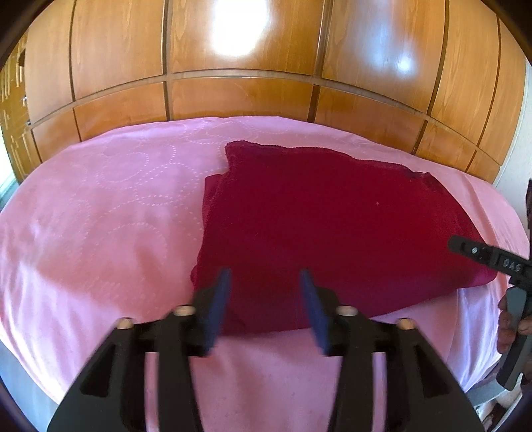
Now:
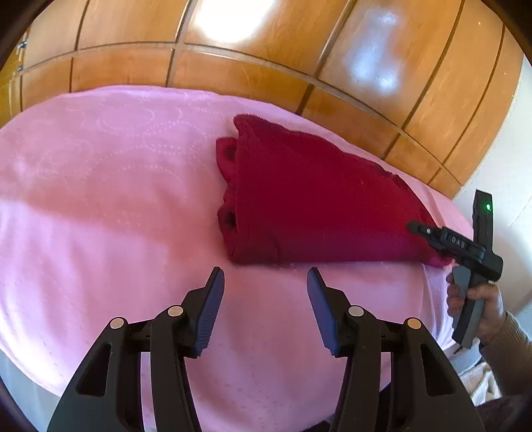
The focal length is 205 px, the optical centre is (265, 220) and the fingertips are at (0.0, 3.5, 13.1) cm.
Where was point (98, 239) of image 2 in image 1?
[87, 309]
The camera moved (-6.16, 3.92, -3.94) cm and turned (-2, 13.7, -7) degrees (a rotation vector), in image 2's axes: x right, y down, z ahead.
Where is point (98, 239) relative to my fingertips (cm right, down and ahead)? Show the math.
In image 1: (87, 309)
Lens distortion: too large to triangulate
Estimated depth ≈ 12.2 cm
Right of the camera ≈ -13.2 cm
Down from the camera ≈ 1.5 cm
Offset = (right, down, depth) - fingertips = (-13.2, 1.5, 12.2) - (0.0, 3.5, 13.1) = (-13.2, -2.0, -0.9) cm
If I closed now, would that point be between the fingertips? no
